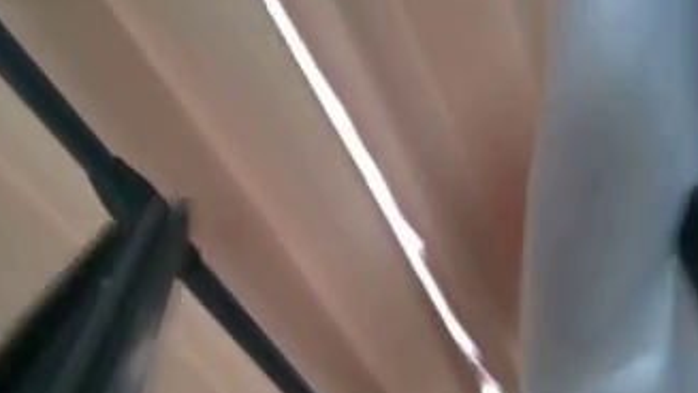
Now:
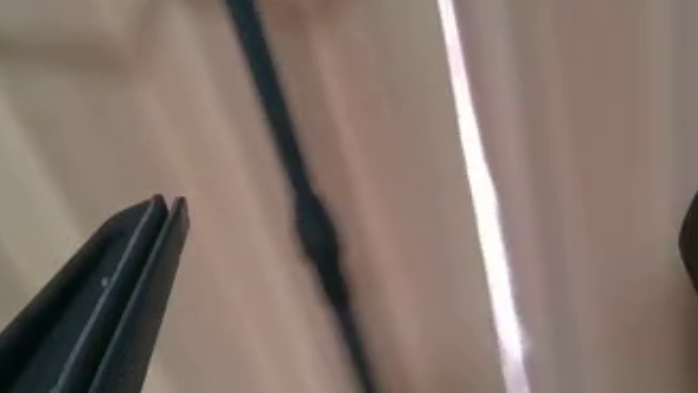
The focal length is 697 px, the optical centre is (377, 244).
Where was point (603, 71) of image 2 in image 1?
out of view
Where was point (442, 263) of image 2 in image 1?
[313, 190]
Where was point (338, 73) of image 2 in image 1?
[124, 15]
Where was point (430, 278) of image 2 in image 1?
[306, 209]
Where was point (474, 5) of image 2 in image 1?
out of view
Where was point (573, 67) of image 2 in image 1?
out of view
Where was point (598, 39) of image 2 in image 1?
out of view
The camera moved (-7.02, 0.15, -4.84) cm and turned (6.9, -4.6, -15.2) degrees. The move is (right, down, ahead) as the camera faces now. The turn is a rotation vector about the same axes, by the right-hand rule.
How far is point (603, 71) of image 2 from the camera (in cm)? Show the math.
Match in image 1: out of view, so can't triangulate
Estimated depth: about 61.5 cm
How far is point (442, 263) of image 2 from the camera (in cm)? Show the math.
Match in image 1: (313, 190)
Lens distortion: small
With the camera's turn undone = (313, 190) rotated by (-6.9, 4.6, 15.2) degrees = (374, 266)
Parallax in x = 374 - 442 = -68 px
Pixels from centre = 374 - 377 = -3 px
Depth = (focal length * move right - pixels from centre * move ahead) / parallax = (697 * (-7.02) - (-3) * (-4.84)) / (-68) = (-4892.94 - 14.52) / (-68) = -4907.46 / (-68) = 72.2 cm
